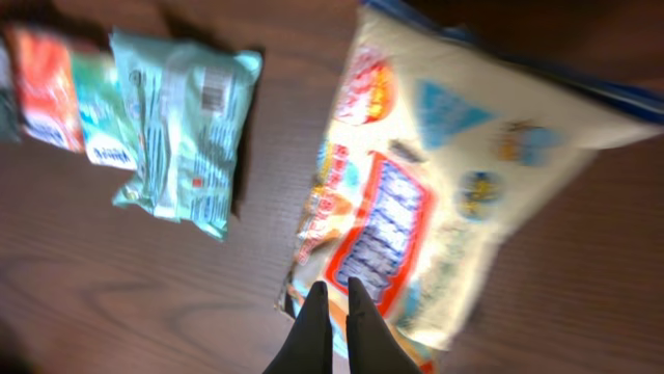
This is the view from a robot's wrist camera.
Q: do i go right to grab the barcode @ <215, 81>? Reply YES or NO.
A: NO
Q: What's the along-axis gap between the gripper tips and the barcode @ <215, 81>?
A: 13.1 centimeters
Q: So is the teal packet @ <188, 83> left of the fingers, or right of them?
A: left
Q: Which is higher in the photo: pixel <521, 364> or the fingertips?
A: the fingertips
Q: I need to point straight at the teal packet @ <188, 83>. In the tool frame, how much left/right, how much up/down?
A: 8.1 centimeters to the left / 4.5 centimeters up
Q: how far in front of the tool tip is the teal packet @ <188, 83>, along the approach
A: 12.5 centimeters
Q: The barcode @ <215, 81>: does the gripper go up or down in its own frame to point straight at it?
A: up
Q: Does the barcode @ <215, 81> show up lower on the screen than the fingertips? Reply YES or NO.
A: NO
